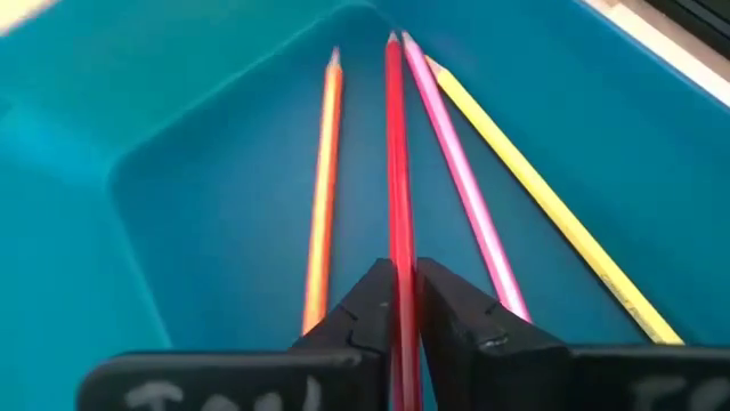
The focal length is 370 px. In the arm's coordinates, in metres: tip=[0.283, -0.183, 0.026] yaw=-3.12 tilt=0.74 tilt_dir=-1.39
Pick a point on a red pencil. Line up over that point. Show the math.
Red pencil: at (394, 67)
Going straight down, the gripper lands at: (409, 290)
Gap right in the picture ≈ -0.002 m
Gap up in the picture ≈ 0.097 m
Picture right, in the arm's axes = (cos(yaw), sin(yaw)) = (cos(-3.12), sin(-3.12)) = (-1.000, -0.022)
Picture up, in the arm's axes = (-sin(yaw), cos(yaw)) = (0.022, -1.000)
Move = gap right * picture right + gap up * picture up = -0.002 * (-1.000, -0.022) + 0.097 * (0.022, -1.000) = (0.004, -0.097) m
Goal = tip + move = (0.283, -0.183) + (0.004, -0.097) = (0.287, -0.280) m
Length of the move = sqrt(0.004^2 + (-0.097)^2) = 0.097 m
Lined up already (within 0.02 m)? 0.097 >= 0.02, so no
